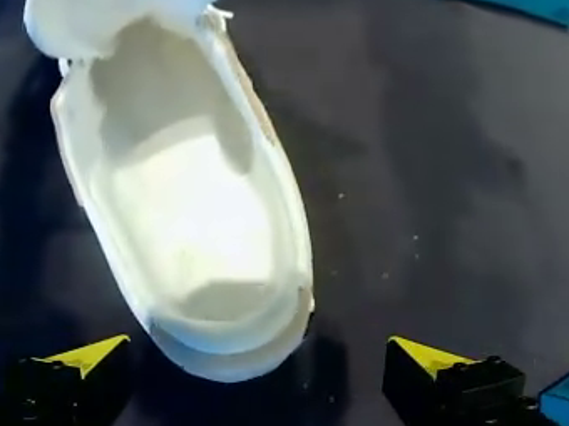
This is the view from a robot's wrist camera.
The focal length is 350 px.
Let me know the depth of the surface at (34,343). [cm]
18.3 centimetres
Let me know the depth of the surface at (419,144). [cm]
25.3 centimetres
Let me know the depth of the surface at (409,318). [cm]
22.3 centimetres
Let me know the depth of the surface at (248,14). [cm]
26.1 centimetres
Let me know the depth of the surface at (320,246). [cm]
22.5 centimetres
